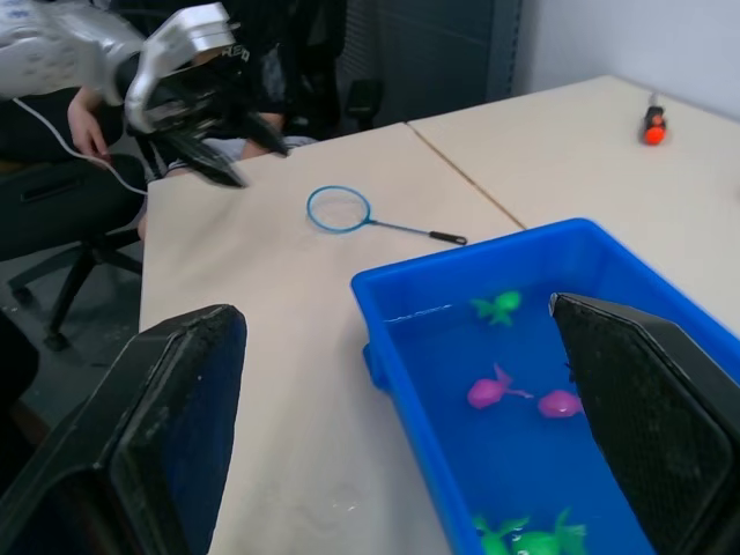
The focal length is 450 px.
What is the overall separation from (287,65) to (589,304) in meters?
0.988

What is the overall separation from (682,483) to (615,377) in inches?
0.72

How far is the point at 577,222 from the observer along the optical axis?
348 millimetres

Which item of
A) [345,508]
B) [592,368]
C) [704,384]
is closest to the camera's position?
[704,384]

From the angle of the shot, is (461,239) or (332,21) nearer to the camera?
(461,239)

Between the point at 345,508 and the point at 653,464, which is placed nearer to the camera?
the point at 653,464

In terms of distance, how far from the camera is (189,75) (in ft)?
1.077

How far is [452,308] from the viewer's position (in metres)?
0.361

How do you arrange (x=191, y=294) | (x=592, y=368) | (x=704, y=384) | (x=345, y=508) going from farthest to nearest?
(x=191, y=294) → (x=345, y=508) → (x=592, y=368) → (x=704, y=384)

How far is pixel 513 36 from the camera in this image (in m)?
0.967

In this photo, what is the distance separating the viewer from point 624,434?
74mm

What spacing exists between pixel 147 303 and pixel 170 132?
182 mm

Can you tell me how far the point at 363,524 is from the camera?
10.77 inches

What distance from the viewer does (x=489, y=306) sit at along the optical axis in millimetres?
365

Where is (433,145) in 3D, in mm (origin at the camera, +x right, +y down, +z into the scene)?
(94, -188, 663)

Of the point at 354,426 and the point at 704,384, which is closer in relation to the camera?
the point at 704,384

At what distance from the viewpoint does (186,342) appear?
0.236 feet

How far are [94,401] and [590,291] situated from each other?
1.239ft

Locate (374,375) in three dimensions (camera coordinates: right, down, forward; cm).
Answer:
(0.4, 7.5, 33.7)

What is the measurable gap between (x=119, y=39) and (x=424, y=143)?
42.2 centimetres

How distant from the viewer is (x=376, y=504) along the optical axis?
0.281 m

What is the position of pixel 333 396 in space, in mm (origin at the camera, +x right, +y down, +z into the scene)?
(-26, 92, 340)
